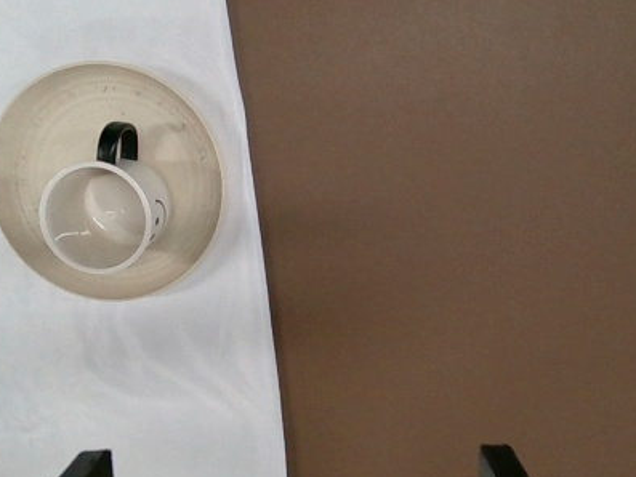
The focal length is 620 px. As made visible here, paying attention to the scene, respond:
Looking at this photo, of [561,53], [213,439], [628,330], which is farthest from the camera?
[213,439]

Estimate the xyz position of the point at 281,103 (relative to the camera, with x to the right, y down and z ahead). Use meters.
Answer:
(-0.034, -0.127, 0.584)

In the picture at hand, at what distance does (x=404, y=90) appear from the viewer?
0.574m

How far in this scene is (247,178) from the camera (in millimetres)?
595

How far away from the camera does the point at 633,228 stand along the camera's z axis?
584 mm

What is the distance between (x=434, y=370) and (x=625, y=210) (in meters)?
0.242

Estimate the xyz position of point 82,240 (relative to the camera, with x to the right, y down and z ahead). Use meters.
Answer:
(-0.216, 0.002, 0.575)

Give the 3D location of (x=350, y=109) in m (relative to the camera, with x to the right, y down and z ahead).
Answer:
(0.030, -0.121, 0.580)

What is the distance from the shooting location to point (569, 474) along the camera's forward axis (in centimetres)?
64.0

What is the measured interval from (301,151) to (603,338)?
1.153ft

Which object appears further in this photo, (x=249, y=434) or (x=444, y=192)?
(x=249, y=434)

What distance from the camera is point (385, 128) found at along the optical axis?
58.2cm

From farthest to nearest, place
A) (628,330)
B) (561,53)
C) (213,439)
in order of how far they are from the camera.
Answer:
1. (213,439)
2. (628,330)
3. (561,53)

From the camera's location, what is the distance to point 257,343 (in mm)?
626

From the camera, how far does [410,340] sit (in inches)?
24.47

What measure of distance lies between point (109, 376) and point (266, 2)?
1.319 ft

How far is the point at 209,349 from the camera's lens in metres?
0.629

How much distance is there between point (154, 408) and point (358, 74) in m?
0.394

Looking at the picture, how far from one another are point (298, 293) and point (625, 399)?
350 millimetres

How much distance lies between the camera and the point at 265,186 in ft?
1.968

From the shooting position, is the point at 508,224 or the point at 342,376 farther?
the point at 342,376

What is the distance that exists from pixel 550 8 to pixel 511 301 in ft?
0.909

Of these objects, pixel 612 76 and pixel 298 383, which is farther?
pixel 298 383
